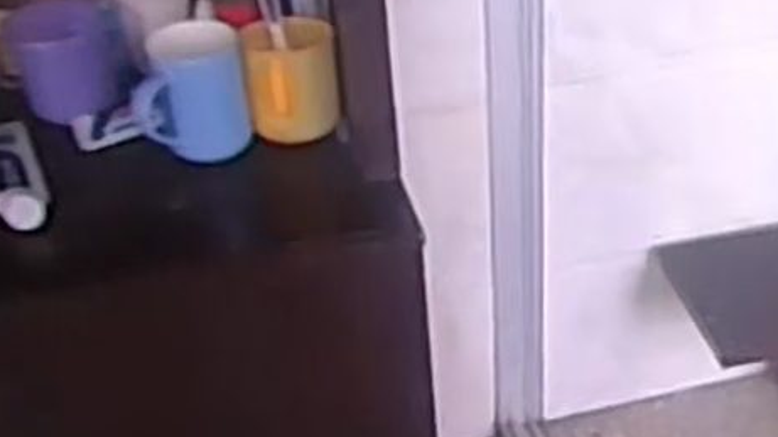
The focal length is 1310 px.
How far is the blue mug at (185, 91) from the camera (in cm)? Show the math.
Edge pixels: (193, 17), (193, 164)
Actual span ≈ 13.9 cm
Span in pixels = 164 - 17 = 147 px
Depth = focal length × actual span / span in pixels = 1310 × 13.9 / 147 = 123.9 cm
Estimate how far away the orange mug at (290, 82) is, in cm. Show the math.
Edge pixels: (290, 17), (290, 147)
Actual span ≈ 12.9 cm
Span in pixels = 147 - 17 = 130 px
Depth = focal length × actual span / span in pixels = 1310 × 12.9 / 130 = 130.0 cm
